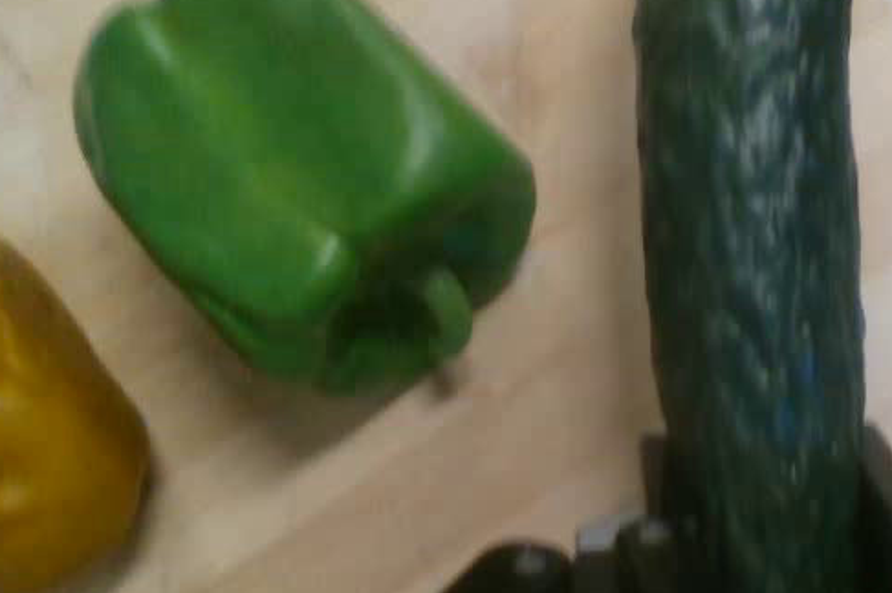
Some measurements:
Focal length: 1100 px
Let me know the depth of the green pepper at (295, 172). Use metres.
Roughly 0.188 metres.
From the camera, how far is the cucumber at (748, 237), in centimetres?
Roughly 15.8 centimetres.
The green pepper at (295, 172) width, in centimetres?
Roughly 5.7 centimetres.
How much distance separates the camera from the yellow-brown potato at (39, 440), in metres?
Roughly 0.205 metres.
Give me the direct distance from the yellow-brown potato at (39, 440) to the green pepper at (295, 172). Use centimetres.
Roughly 7.2 centimetres.
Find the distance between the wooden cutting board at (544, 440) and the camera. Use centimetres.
Roughly 24.1 centimetres.
